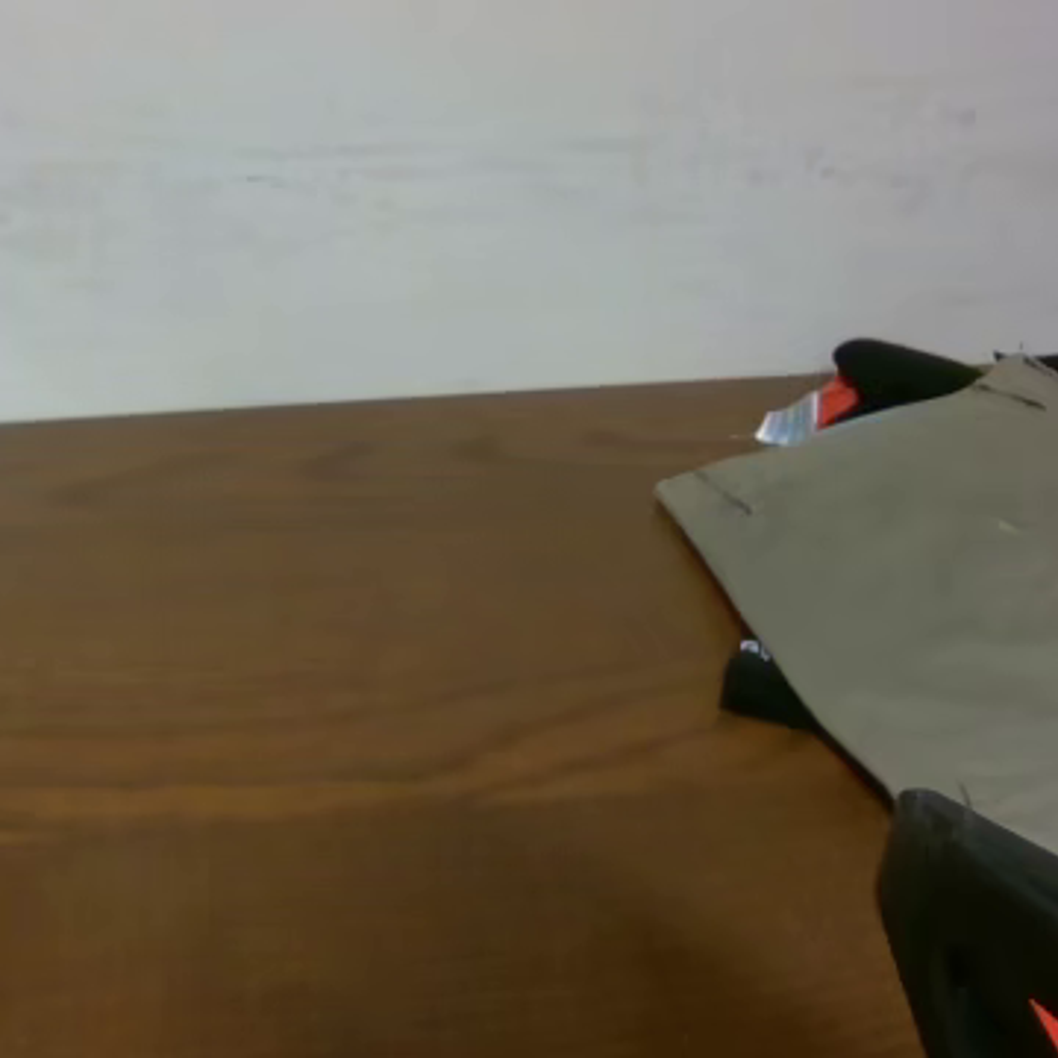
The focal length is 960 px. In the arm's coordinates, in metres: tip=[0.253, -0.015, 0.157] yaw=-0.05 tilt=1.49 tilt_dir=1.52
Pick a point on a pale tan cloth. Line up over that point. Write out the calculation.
Pale tan cloth: pixel (1035, 574)
Going straight down, the gripper lands: below the image
Gap right in the image ≈ 0.243 m
Gap up in the image ≈ 0.255 m
Image right, in the arm's axes = (cos(yaw), sin(yaw)) = (cos(-0.05), sin(-0.05)) = (0.999, -0.050)
Image up, in the arm's axes = (-sin(yaw), cos(yaw)) = (0.050, 0.999)
Move = gap right * image right + gap up * image up = 0.243 * (0.999, -0.050) + 0.255 * (0.050, 0.999) = (0.256, 0.243) m
New position = tip + move = (0.253, -0.015) + (0.256, 0.243) = (0.509, 0.228) m
Distance to move = sqrt(0.256^2 + 0.243^2) = 0.353 m
Already lined up (within 0.02 m)? 0.353 >= 0.02, so no
